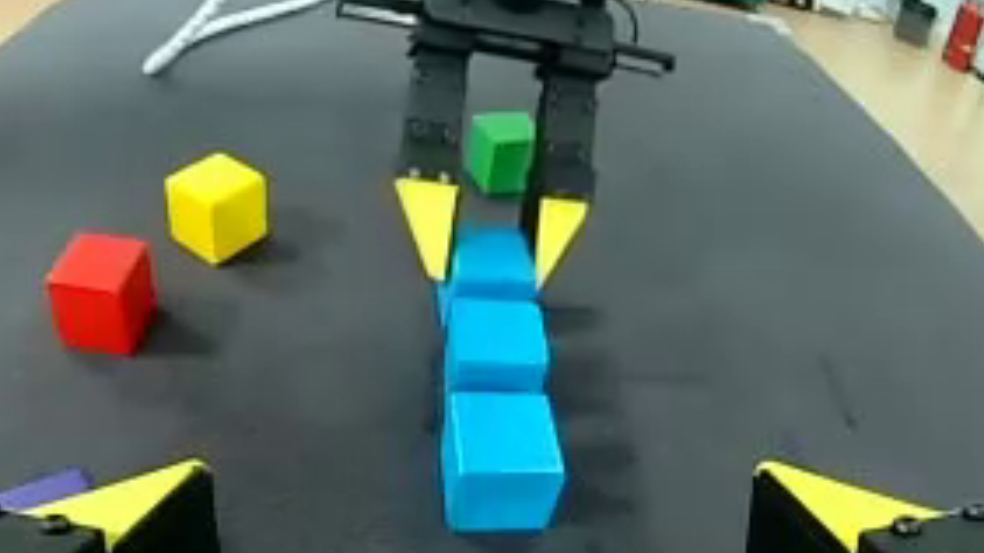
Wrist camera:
A gripper closing on the blue cube at x=499, y=442 needs an opening of about 0.03 meters.
Comparing the green cube at x=499, y=155 and the red cube at x=103, y=278, the smaller distance from the camera belongs to the red cube.
Between the yellow cube at x=218, y=197 and the blue cube at x=499, y=442, the nearer to the camera turns out to be the blue cube.
Between the green cube at x=499, y=155 and the yellow cube at x=218, y=197, the distance is 0.14 meters.
